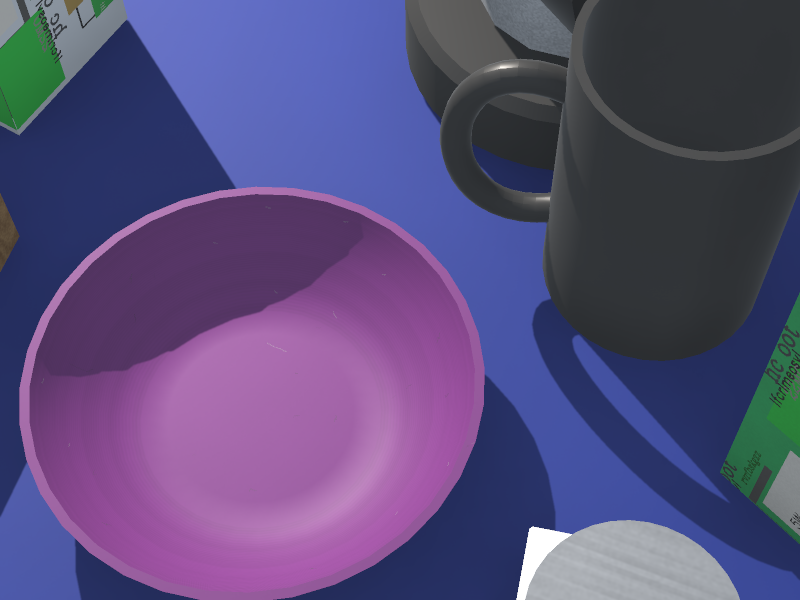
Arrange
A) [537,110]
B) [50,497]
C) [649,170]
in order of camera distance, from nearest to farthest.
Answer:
[649,170] < [50,497] < [537,110]

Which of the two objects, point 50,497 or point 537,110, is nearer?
point 50,497

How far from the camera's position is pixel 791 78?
425mm

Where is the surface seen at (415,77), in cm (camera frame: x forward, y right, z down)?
(52.6, 0.6, -8.2)

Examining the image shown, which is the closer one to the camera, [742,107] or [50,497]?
[50,497]

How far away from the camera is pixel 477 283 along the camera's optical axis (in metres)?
0.489

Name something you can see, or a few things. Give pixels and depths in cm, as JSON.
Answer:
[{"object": "mug", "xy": [638, 199], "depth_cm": 40.0}]

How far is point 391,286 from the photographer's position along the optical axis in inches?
18.45

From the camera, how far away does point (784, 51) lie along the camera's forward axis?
422 millimetres

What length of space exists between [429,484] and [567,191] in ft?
0.320

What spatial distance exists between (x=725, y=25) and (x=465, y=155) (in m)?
0.088

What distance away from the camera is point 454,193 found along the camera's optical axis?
1.666 feet

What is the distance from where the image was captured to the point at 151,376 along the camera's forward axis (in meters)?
0.467

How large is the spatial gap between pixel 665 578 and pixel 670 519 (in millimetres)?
256

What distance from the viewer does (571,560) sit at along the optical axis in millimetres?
196

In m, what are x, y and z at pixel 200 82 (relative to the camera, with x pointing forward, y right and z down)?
(0.535, -0.075, -0.082)

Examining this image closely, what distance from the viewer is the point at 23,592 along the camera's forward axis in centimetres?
43.5

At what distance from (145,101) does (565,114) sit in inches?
7.30
